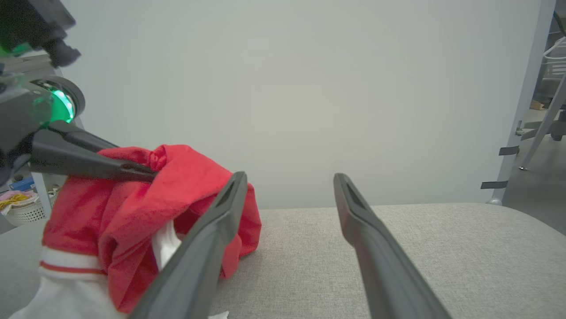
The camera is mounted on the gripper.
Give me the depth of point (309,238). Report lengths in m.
0.322 m.

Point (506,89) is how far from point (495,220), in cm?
32.1 cm.

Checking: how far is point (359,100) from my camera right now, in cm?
50.8 cm.

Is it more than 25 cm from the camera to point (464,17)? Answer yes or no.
Yes.

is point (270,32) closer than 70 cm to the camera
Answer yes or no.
Yes.

